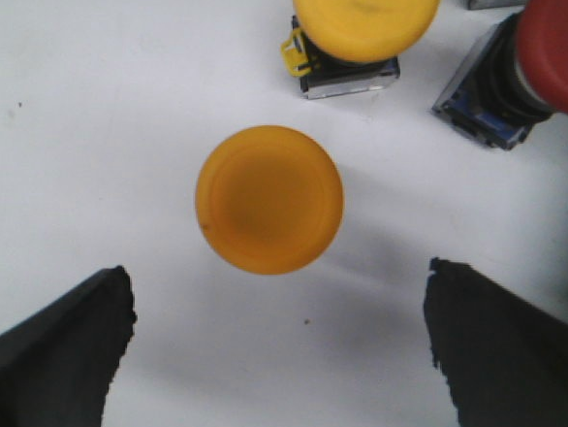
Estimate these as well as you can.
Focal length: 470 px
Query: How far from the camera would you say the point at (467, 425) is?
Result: 9.7 centimeters.
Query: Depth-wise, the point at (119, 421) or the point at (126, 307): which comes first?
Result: The point at (126, 307).
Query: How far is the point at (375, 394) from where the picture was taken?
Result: 19.7 centimeters.
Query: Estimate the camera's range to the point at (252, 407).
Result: 19.9 centimeters.
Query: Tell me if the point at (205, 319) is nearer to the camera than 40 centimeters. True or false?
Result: True.
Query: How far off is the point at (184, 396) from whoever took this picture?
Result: 20.0 centimeters.
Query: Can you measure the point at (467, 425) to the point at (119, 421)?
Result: 15.3 centimeters.
